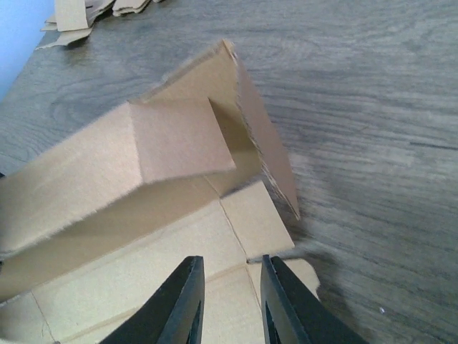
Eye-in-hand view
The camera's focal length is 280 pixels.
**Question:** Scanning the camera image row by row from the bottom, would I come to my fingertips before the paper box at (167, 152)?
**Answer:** yes

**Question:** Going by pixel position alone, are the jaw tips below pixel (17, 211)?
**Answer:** yes

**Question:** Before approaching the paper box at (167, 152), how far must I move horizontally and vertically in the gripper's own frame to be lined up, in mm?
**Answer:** left: 27 millimetres; up: 29 millimetres

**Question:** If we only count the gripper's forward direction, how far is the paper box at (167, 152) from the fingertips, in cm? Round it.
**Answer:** 4 centimetres

